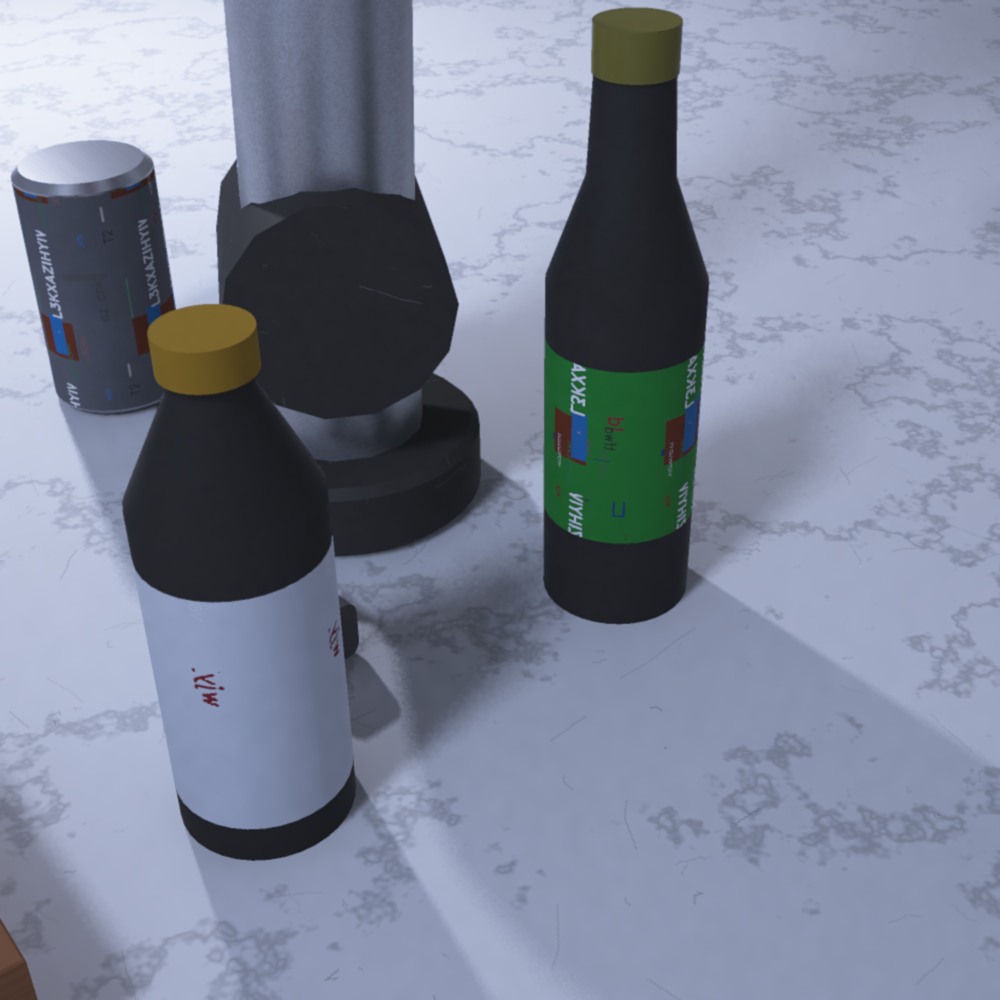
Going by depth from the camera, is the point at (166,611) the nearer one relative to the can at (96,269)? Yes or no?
Yes

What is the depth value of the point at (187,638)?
About 42.4 cm from the camera.

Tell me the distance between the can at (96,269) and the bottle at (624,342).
Around 29.2 cm.

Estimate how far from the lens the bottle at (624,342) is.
It's about 50.5 cm away.

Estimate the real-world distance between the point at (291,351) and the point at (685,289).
Somewhere around 16.1 cm.

